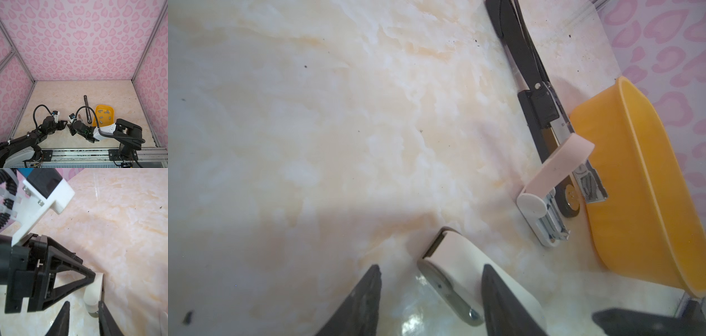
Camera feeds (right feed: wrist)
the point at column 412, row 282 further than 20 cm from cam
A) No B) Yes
A)
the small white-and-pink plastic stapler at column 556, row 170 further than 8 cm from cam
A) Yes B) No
A)
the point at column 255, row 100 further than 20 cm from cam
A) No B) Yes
A)
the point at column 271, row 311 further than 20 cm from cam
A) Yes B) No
B)
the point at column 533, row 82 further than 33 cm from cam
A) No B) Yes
A)
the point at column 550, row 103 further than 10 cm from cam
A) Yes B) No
A)
